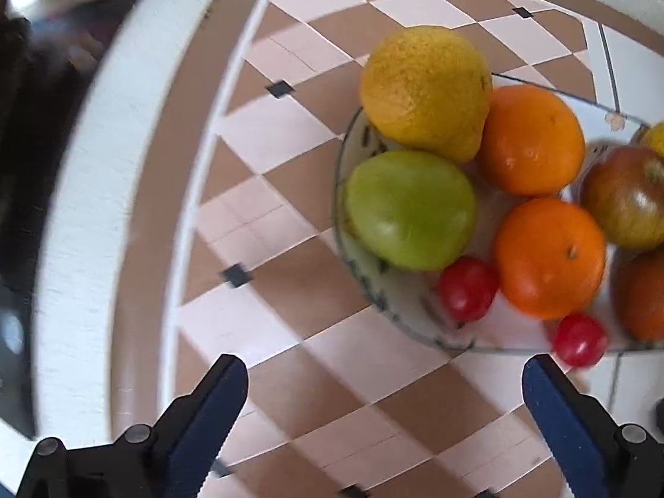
### Moving the red-green apple the greatest distance sideways to touch a side border, which border, left or right, would it touch?
left

### In the camera image, which way should you move to go from the green pear toward the red-green apple, left or right?
right

